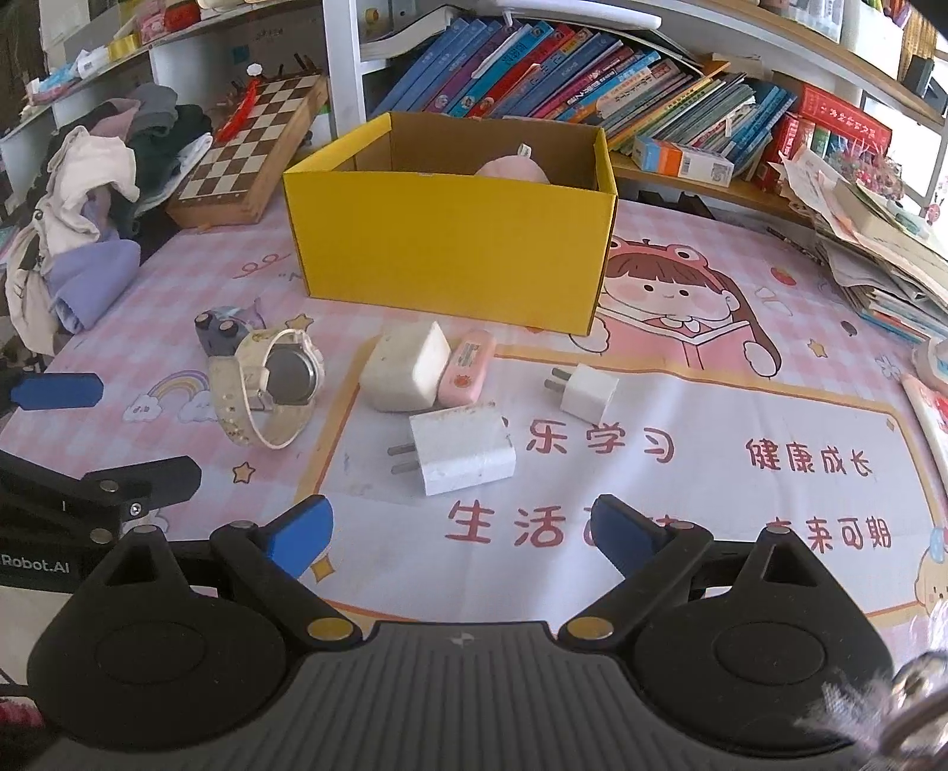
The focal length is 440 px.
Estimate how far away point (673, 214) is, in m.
0.509
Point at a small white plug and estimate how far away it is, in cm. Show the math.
Position in the image: (587, 392)
Edges: (568, 413), (588, 367)
Size in pixels = sqrt((588 - 568)^2 + (413 - 367)^2) = 50 px
Real size: about 3.2 cm
Distance = focal length * real size / size in pixels = 440 * 3.2 / 50 = 28.2 cm
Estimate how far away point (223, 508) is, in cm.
23.3
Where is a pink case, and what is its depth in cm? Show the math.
Position in the image: (468, 368)
Edges: (448, 364), (485, 377)
Size in pixels = sqrt((485 - 448)^2 + (377 - 364)^2) = 39 px
Real size: about 2.6 cm
Distance = focal length * real size / size in pixels = 440 * 2.6 / 39 = 29.3 cm
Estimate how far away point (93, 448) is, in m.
0.257
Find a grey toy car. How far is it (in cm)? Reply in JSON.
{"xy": [223, 333], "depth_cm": 28.0}
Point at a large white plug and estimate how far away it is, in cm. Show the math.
Position in the image: (463, 451)
Edges: (442, 410), (459, 489)
Size in pixels = sqrt((459 - 442)^2 + (489 - 410)^2) = 81 px
Real size: about 4.5 cm
Distance = focal length * real size / size in pixels = 440 * 4.5 / 81 = 24.4 cm
